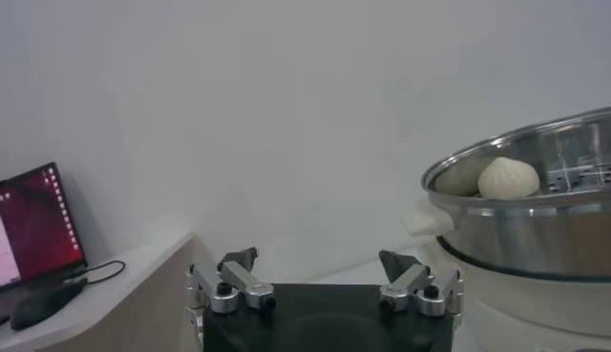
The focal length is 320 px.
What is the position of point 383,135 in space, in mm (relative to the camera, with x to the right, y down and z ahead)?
(167, -98, 676)

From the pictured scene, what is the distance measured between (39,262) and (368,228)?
764 mm

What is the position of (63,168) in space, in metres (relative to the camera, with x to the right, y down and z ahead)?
(-0.579, -0.029, 0.747)

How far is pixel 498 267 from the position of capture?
28.7cm

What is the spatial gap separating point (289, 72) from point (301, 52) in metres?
0.047

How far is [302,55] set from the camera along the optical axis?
66.6 cm

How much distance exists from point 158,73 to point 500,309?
0.744 meters

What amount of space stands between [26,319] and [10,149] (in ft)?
1.618

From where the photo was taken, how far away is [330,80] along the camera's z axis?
26.32 inches

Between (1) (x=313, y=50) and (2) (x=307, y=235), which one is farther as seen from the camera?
(2) (x=307, y=235)

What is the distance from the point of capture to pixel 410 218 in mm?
365

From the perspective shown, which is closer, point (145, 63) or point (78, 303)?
point (78, 303)

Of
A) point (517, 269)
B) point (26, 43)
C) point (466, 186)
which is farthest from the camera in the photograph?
point (26, 43)

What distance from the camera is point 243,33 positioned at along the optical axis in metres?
0.669

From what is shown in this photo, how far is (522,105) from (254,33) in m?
0.579

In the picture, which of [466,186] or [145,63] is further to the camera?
[145,63]

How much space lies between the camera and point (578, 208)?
228mm

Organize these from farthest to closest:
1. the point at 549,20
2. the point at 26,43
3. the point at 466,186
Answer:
the point at 26,43
the point at 549,20
the point at 466,186

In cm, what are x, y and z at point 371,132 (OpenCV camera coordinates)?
(14.2, -10.4, 67.7)

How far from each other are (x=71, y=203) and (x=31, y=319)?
1.203 ft

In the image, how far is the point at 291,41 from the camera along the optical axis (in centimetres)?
66.3

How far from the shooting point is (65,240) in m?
0.723

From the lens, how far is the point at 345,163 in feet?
2.268
